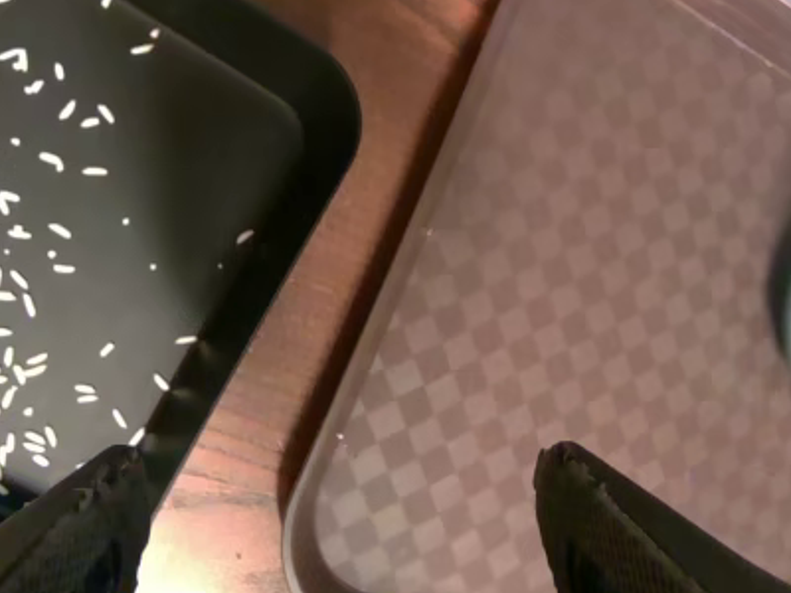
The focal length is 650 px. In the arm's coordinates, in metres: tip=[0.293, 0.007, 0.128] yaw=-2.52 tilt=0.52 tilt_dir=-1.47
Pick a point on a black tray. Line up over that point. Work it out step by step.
Black tray: at (273, 113)
Spot straight below the gripper: (241, 360)
Gap right in the image ≈ 0.015 m
Gap up in the image ≈ 0.081 m
Image right, in the arm's axes = (cos(yaw), sin(yaw)) = (cos(-2.52), sin(-2.52)) = (-0.813, -0.582)
Image up, in the arm's axes = (-sin(yaw), cos(yaw)) = (0.582, -0.813)
Move = gap right * image right + gap up * image up = 0.015 * (-0.813, -0.582) + 0.081 * (0.582, -0.813) = (0.035, -0.075) m
Goal = tip + move = (0.293, 0.007) + (0.035, -0.075) = (0.328, -0.068) m
Distance to move = sqrt(0.035^2 + (-0.075)^2) = 0.083 m
Already lined up (within 0.02 m)? 0.083 >= 0.02, so no
